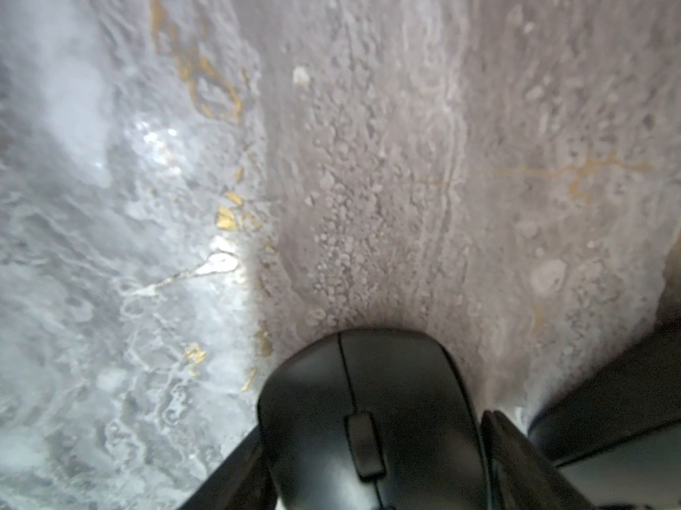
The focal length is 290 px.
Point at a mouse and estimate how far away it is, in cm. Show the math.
Location: (409, 413)
Opposite edges: (258, 419), (476, 419)
Apparent span = 476 - 258 = 218 px
Actual span ≈ 5.7 cm
Depth = focal length × actual span / apparent span = 290 × 5.7 / 218 = 7.6 cm
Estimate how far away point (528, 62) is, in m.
0.056
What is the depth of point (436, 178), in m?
0.065
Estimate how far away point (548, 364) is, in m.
0.093
